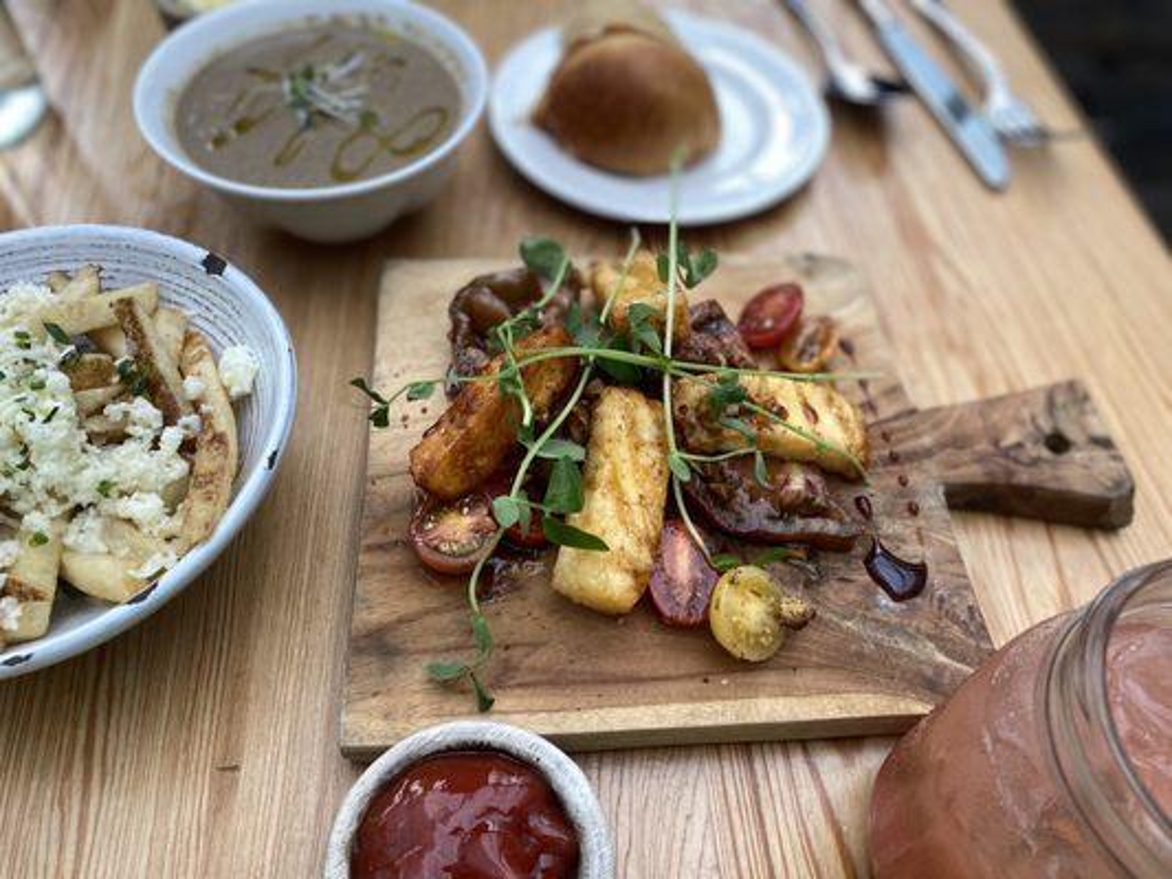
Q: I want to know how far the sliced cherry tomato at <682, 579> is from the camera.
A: approx. 0.484 meters
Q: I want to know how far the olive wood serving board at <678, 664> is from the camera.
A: approx. 0.471 meters
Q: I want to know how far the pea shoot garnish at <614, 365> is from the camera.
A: approx. 0.512 meters
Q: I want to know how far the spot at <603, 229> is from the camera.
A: approx. 0.638 meters
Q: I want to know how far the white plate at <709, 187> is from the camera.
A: approx. 0.645 meters
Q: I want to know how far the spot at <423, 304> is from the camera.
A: approx. 0.569 meters
